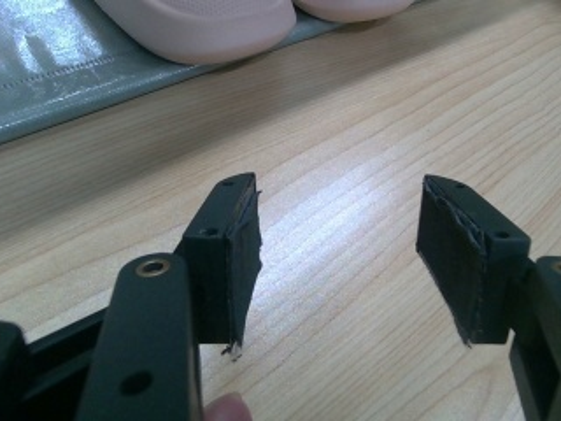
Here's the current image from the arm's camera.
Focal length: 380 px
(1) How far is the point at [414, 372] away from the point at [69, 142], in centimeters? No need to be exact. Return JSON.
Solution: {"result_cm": 18}
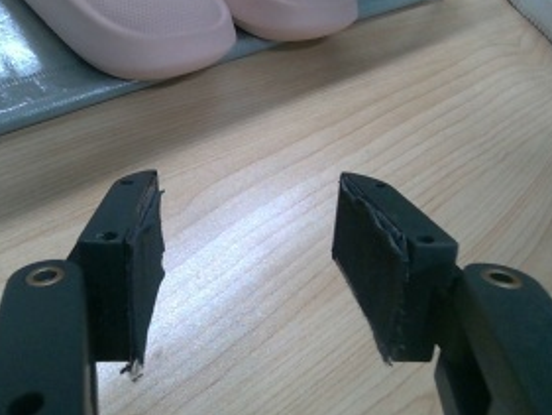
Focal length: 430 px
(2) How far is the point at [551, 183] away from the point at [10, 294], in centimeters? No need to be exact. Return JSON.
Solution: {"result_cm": 32}
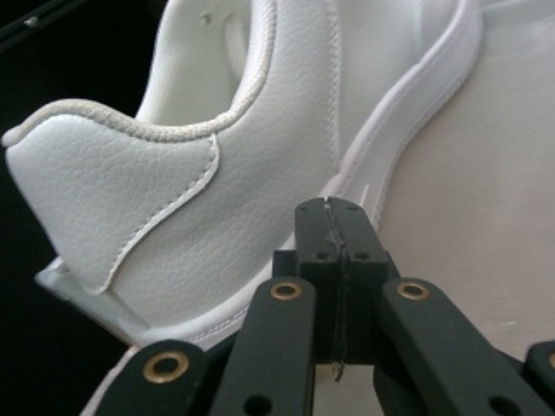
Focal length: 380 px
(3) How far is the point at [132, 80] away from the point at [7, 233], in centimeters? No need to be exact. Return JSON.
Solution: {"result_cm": 54}
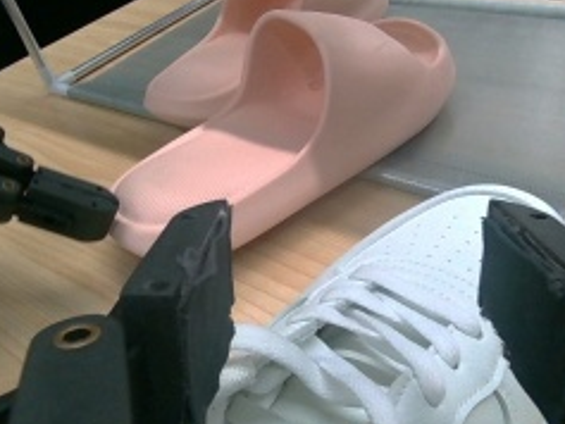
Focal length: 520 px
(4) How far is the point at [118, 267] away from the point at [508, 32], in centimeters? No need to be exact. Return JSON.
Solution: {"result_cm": 35}
